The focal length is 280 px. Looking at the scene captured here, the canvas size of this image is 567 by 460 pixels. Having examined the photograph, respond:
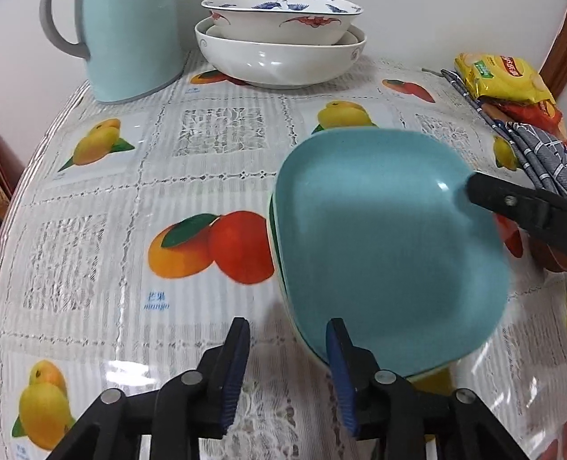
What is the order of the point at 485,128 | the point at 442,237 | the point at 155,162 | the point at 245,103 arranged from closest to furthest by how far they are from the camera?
the point at 442,237
the point at 155,162
the point at 245,103
the point at 485,128

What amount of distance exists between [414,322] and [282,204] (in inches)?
4.08

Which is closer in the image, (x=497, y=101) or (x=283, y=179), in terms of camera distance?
(x=283, y=179)

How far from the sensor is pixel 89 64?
8.51 inches

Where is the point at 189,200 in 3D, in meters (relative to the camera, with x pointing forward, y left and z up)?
(0.190, 0.067, 0.022)

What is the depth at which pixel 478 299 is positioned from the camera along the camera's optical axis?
139mm

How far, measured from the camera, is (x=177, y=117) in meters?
0.24

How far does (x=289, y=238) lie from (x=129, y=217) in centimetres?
12.0

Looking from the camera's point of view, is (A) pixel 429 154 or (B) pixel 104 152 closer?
(A) pixel 429 154

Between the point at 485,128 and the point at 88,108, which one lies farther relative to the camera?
the point at 485,128

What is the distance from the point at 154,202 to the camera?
0.19 metres

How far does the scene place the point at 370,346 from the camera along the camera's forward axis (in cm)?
13.5

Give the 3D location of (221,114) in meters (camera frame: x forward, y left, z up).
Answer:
(0.246, 0.060, 0.113)

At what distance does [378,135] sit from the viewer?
0.17m

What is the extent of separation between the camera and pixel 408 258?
16.3 cm

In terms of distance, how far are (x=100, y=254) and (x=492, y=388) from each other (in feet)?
0.97

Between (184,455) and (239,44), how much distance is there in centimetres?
27.3

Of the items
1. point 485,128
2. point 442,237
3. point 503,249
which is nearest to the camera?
point 503,249

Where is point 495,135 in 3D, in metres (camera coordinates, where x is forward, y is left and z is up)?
(0.295, -0.304, 0.147)

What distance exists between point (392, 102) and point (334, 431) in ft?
1.09

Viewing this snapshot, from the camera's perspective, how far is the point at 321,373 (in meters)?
0.14

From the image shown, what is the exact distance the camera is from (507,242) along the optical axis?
19.8 centimetres

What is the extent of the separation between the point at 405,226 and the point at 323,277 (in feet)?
0.22
